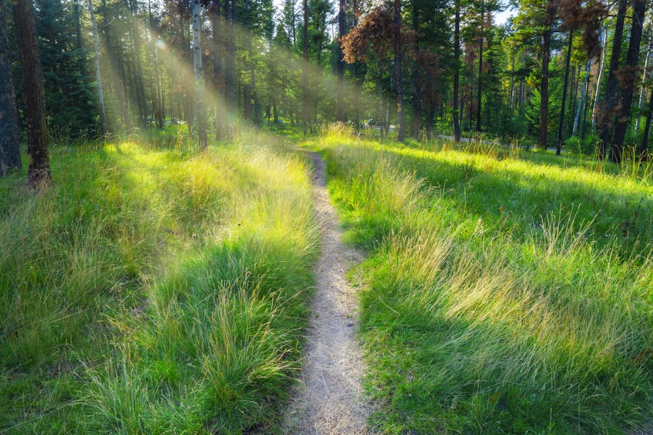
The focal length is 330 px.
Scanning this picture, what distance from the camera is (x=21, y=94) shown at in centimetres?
2025

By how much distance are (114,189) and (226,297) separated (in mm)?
3989

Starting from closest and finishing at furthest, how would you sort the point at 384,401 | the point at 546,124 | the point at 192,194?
the point at 384,401, the point at 192,194, the point at 546,124

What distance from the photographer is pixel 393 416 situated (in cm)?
231

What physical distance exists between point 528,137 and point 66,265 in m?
34.5

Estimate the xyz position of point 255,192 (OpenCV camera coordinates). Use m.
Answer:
(-1.36, -0.48, 6.39)

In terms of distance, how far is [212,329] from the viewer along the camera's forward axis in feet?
8.88

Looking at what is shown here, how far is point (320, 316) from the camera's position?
3.54 metres

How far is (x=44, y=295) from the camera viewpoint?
3.47m

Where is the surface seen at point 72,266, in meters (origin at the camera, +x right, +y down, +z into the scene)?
(-2.92, 0.56, 3.83)

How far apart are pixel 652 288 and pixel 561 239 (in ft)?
3.92

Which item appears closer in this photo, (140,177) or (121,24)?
(140,177)

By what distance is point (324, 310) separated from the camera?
366 centimetres

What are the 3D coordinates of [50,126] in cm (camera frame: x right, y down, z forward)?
(-1664, -551, 2011)

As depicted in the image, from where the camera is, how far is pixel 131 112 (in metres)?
36.9

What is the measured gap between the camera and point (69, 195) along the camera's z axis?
5492 millimetres

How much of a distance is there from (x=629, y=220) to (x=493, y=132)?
33.6 m

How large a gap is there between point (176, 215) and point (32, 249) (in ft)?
6.37

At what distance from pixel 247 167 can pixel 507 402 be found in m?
7.13

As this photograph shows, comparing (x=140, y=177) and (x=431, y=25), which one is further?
(x=431, y=25)

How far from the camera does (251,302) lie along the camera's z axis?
3.06 m

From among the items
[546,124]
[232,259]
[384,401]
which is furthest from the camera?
[546,124]
